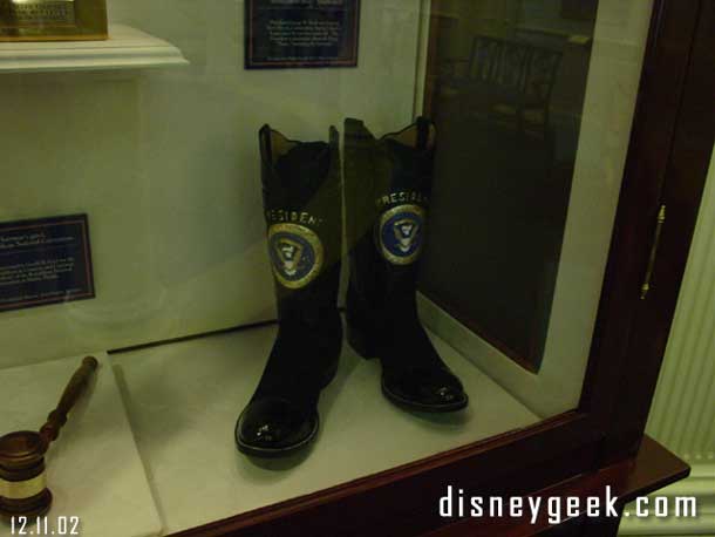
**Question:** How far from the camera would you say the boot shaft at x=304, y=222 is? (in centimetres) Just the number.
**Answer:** 136.4

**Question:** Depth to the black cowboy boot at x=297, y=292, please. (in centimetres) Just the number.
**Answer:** 140.8

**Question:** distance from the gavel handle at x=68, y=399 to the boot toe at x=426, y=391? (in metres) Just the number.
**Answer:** 0.431

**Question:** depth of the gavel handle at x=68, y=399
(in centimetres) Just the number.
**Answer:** 128.8

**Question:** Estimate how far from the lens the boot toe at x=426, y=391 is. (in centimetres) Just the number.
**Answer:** 142.1

